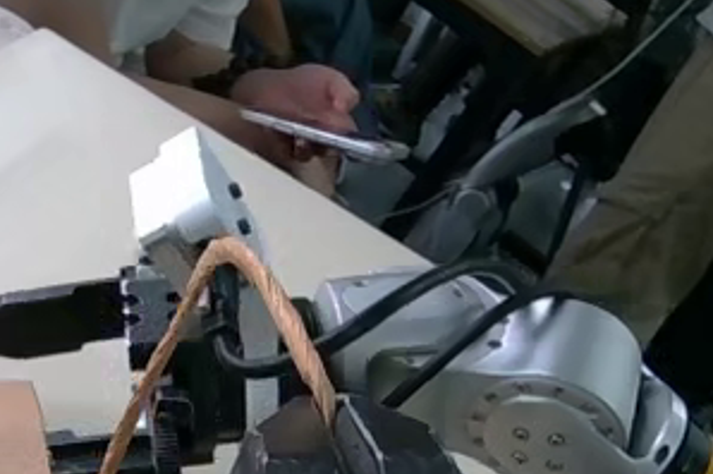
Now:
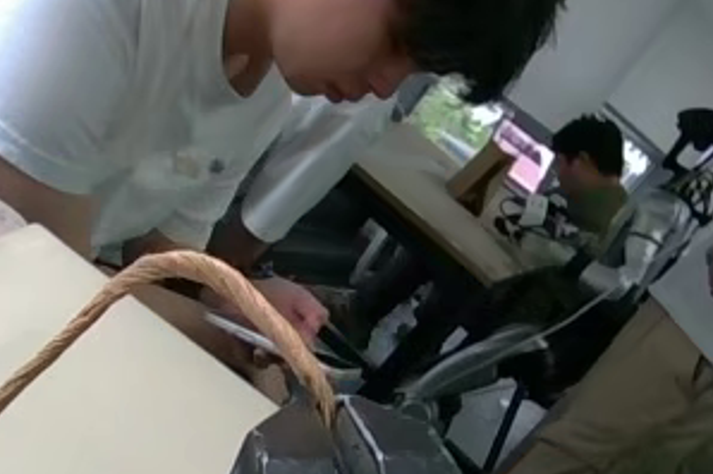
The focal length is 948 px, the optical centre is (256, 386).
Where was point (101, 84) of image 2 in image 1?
out of view
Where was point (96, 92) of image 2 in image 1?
out of view
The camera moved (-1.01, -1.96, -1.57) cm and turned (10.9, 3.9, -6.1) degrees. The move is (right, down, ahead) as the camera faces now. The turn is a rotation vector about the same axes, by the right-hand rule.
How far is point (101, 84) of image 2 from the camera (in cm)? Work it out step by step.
Match in image 1: out of view, so can't triangulate
Depth ≈ 78.6 cm
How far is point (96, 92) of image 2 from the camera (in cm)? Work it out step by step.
Match in image 1: out of view, so can't triangulate
Depth ≈ 78.7 cm
